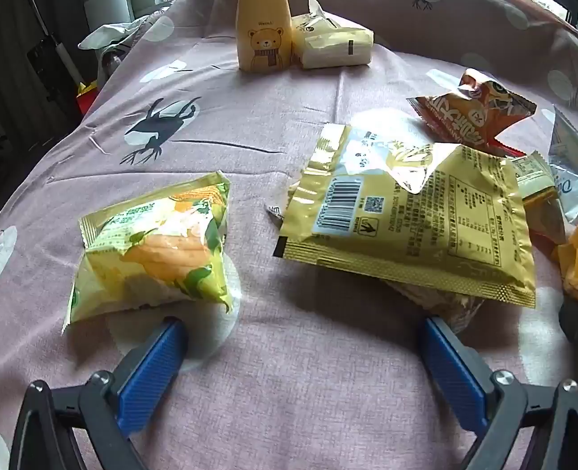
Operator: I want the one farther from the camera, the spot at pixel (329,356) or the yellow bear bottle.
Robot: The yellow bear bottle.
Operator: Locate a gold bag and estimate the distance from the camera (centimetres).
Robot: (407,218), 10.1 cm
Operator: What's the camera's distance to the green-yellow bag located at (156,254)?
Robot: 9.8 cm.
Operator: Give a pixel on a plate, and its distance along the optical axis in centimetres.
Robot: Not in frame.
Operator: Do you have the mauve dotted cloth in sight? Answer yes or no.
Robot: Yes.
